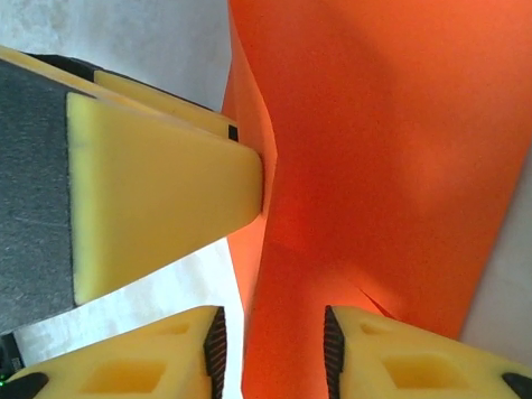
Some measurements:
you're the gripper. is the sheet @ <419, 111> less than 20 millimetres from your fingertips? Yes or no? No.
